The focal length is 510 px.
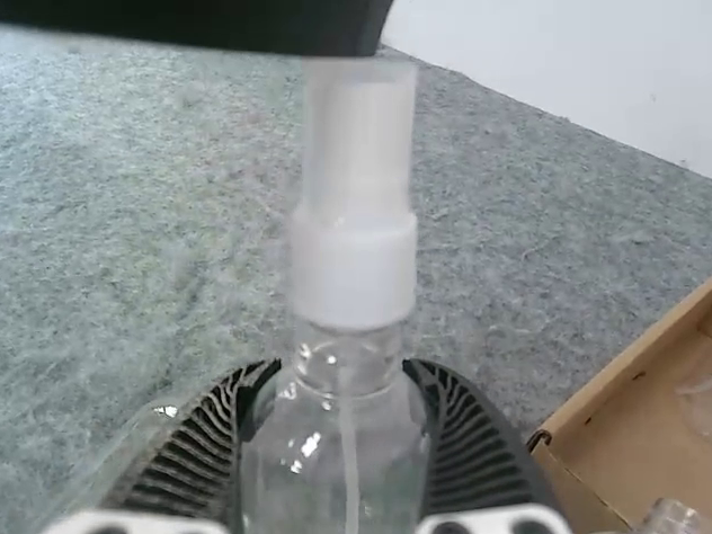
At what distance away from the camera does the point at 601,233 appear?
13.04 inches

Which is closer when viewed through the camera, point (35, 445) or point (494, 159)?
point (35, 445)

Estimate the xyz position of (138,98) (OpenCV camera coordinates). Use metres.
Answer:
(-0.165, -0.128, 0.391)

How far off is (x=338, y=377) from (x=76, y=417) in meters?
0.167

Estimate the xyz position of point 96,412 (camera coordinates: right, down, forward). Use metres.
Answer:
(-0.113, 0.064, 0.225)

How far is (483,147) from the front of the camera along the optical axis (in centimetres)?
39.0

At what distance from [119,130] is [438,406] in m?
0.336

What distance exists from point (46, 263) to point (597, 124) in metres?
0.418

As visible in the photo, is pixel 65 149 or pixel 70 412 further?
pixel 65 149

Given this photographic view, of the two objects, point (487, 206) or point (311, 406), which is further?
point (487, 206)

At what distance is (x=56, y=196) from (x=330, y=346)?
270mm

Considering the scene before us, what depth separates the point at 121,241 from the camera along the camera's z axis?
0.287 metres

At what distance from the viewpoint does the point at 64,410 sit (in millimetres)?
224

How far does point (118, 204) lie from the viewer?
1.002 feet

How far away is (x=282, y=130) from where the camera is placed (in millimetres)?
376

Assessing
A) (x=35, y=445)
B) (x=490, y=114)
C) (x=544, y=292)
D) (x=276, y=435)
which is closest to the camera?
(x=276, y=435)

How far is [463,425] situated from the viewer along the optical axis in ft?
0.319

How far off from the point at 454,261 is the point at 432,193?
0.065 metres

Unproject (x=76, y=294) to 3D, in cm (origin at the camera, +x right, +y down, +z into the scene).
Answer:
(-14.2, 1.4, 26.2)

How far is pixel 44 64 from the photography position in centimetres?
42.2

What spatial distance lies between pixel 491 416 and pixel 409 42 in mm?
467

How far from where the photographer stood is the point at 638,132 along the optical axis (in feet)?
1.332

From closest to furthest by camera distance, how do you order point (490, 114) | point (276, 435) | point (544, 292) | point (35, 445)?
point (276, 435)
point (35, 445)
point (544, 292)
point (490, 114)
